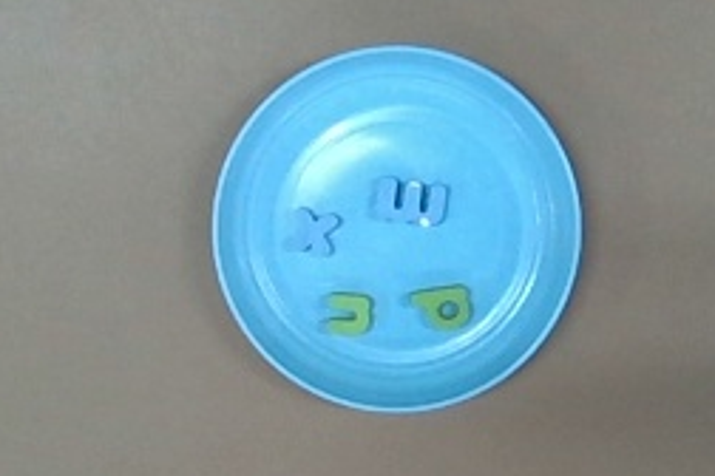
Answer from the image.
> Tell me if the round bright blue plate near <259, 165> would slide into a 10 cm opening without touching the sides. (Y/N)
N
> How far is the round bright blue plate near <259, 165> from where the picture was taken? Use cm. Leave out the unit.
60.1
